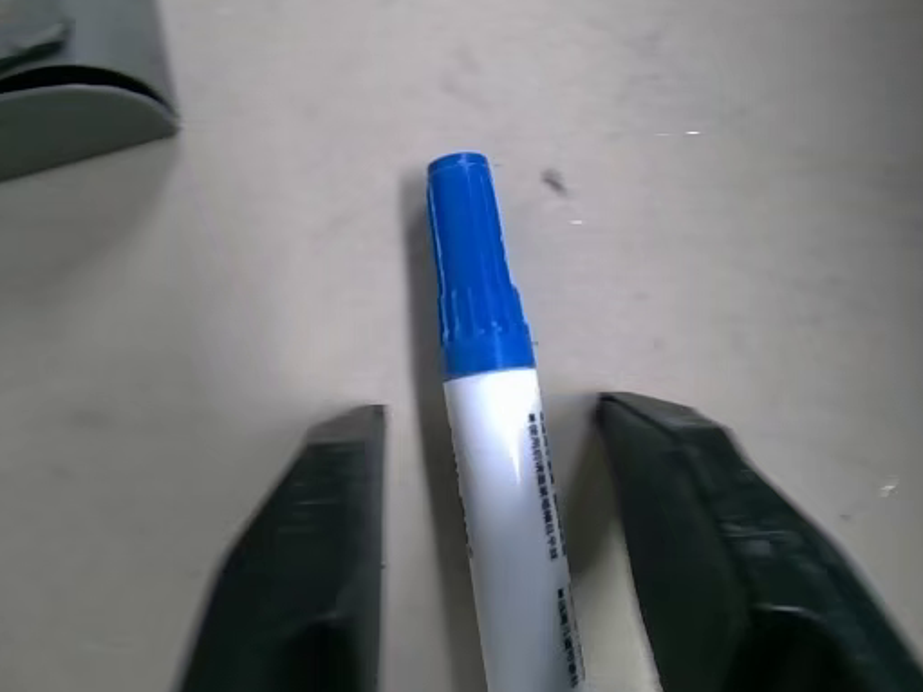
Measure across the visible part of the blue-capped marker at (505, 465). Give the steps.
Actual size: about 1.3 cm
Opposite edges: (458, 473), (547, 458)
Apparent size = sqrt((547 - 458)^2 + (473 - 458)^2) = 90 px
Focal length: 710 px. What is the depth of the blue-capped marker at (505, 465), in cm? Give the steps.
Depth = focal length * actual size / apparent size = 710 * 1.3 / 90 = 10.3 cm
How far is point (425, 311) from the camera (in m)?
0.11
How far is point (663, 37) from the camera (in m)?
0.11
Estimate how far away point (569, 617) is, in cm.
9.7
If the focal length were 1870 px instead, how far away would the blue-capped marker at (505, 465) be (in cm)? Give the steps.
Depth = focal length * actual size / apparent size = 1870 * 1.3 / 90 = 27.0 cm
